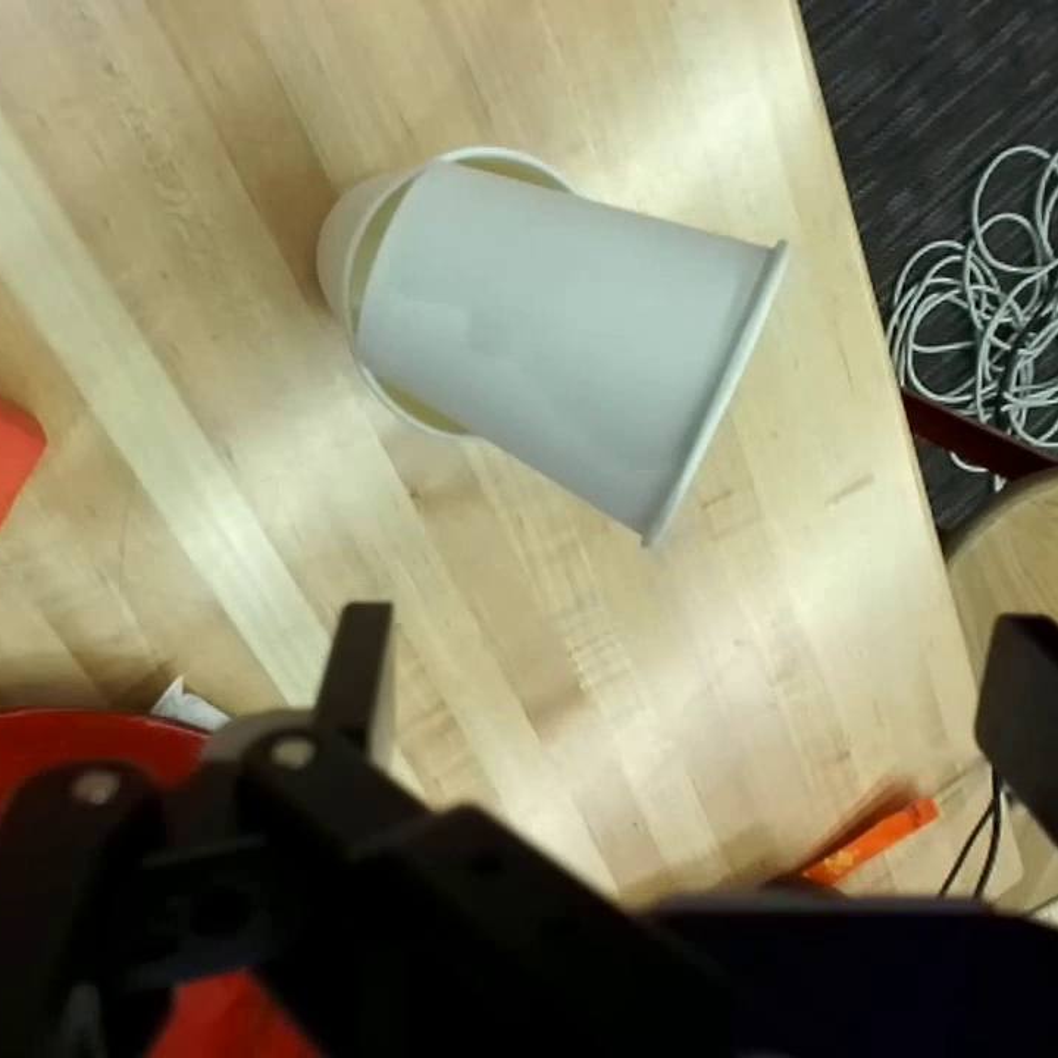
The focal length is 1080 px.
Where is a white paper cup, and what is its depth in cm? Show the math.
Position in the image: (563, 313)
Edges: (377, 248), (730, 399)
Span in the image = sqrt((730 - 377)^2 + (399 - 248)^2) = 384 px
Actual span: about 9.3 cm
Distance = focal length * actual span / span in the image = 1080 * 9.3 / 384 = 26.2 cm
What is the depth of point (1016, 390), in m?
1.827
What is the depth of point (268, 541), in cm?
38.9
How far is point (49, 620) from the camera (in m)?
0.373
